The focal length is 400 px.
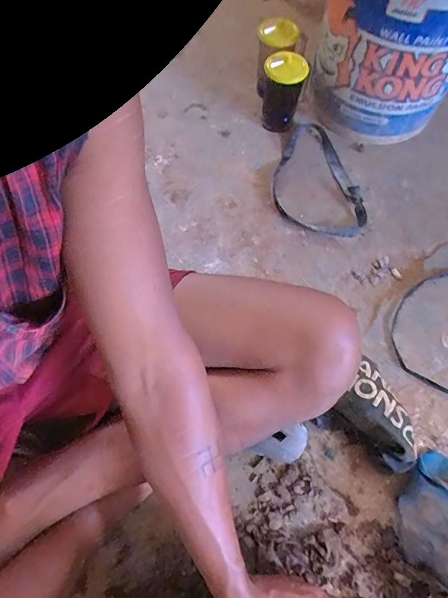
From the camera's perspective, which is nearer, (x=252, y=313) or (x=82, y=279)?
(x=82, y=279)

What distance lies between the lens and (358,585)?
1.651 ft

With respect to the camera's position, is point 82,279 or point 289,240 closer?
point 82,279

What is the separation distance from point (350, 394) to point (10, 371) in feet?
1.38

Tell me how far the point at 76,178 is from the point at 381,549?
55.8 centimetres

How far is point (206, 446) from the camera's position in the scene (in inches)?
14.32

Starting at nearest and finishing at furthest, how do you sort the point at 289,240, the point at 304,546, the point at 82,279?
the point at 82,279 → the point at 304,546 → the point at 289,240

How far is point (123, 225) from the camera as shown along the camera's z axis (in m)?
0.28

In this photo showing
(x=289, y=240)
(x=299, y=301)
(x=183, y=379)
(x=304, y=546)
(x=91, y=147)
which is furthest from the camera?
(x=289, y=240)

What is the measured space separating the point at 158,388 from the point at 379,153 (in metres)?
0.72

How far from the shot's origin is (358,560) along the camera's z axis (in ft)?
1.69

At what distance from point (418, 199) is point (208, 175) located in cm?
42.1

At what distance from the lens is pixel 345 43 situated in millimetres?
719

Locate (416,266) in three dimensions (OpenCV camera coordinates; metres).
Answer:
(0.346, -0.058, 0.724)

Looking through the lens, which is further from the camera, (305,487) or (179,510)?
(305,487)

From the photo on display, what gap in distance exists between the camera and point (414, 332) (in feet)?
2.15

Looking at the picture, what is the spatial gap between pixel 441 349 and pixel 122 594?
22.46 inches

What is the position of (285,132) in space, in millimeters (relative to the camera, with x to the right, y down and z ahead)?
(132, -356, 862)

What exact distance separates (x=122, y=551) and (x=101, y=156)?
1.575ft

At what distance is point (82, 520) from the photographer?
0.45 meters

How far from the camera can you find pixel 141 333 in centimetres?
31.7

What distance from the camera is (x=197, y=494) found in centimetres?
36.3

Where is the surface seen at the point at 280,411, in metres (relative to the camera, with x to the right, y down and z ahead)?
(0.057, 0.114, 0.406)
